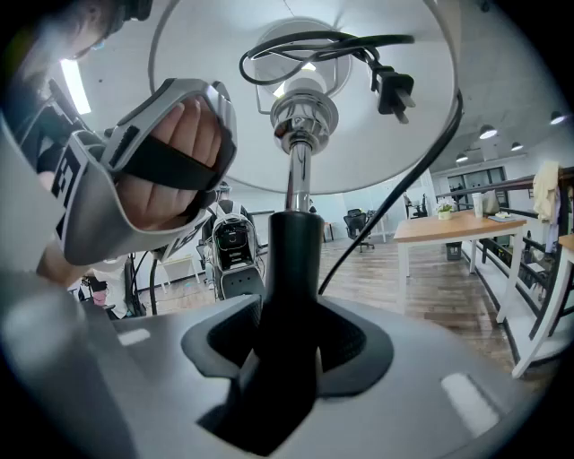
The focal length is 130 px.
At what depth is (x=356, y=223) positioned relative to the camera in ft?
9.499

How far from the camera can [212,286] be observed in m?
2.589

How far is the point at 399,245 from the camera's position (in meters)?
0.772
